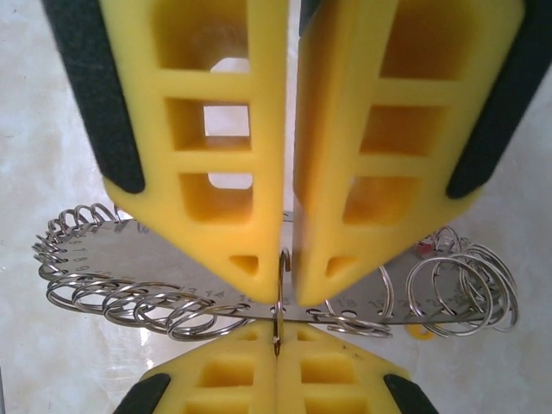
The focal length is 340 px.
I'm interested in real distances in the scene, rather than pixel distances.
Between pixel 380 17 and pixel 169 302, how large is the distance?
8.4 cm

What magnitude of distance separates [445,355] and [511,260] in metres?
0.073

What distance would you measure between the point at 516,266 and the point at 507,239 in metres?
0.018

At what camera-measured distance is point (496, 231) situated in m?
0.209

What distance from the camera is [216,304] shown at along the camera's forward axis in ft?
0.304

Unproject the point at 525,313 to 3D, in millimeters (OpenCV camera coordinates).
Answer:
(156, 64, 209)

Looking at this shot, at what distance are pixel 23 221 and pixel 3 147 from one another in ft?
0.147

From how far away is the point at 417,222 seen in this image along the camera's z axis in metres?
0.054

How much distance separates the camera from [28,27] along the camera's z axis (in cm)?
19.7

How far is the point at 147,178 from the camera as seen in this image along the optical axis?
1.88 inches

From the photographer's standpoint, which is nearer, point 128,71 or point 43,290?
point 128,71

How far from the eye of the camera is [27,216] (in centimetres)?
19.5

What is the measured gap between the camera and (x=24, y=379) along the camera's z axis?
0.194 metres

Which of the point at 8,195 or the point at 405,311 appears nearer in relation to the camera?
the point at 405,311

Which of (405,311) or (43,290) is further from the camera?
(43,290)

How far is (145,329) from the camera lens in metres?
0.198

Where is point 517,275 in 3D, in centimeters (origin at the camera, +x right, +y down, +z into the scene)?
(15.0, 4.0, 20.9)
